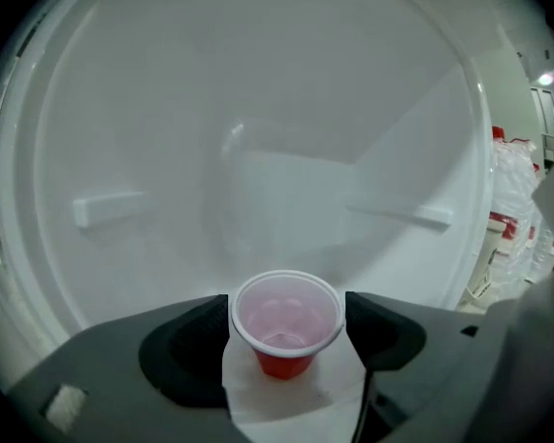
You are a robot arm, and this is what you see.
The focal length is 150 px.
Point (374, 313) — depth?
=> Roughly 6.4 cm.
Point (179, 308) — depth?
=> Roughly 6.8 cm.
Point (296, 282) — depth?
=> Roughly 10.6 cm.
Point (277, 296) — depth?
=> Roughly 10.6 cm.
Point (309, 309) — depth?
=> Roughly 10.1 cm.
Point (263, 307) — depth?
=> Roughly 10.4 cm.
